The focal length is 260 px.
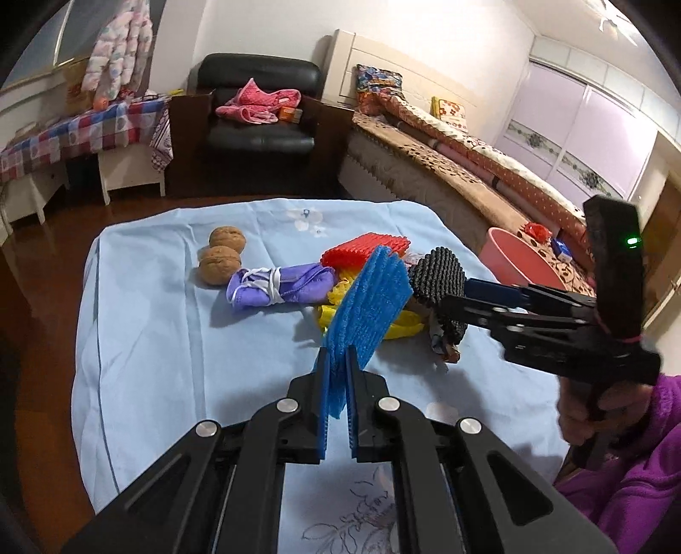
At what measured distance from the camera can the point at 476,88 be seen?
178.9 cm

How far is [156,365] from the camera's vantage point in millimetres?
152

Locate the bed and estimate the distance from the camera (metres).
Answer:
(468, 162), 0.956 metres

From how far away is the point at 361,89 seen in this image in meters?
1.445

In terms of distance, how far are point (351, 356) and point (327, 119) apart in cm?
134.8

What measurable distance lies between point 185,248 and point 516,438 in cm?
38.5

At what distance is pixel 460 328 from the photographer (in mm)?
212

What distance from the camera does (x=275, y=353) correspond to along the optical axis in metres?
0.195

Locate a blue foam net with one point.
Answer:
(370,307)

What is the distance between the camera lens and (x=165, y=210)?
41.44 inches

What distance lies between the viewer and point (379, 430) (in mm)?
71

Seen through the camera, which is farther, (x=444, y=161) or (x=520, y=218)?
(x=444, y=161)

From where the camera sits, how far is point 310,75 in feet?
4.321

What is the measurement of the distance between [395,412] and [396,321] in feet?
0.508

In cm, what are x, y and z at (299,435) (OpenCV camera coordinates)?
(-1.2, 4.3, 6.9)

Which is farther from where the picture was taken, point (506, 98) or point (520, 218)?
point (506, 98)

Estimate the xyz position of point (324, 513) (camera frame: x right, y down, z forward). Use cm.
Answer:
(-0.8, 13.9, 11.9)

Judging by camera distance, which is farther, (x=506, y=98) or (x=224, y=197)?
(x=506, y=98)

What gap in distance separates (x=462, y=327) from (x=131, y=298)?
0.295m

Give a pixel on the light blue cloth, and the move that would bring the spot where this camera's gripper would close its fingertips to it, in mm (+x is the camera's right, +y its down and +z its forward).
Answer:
(170,349), offset (-128, 11, 36)
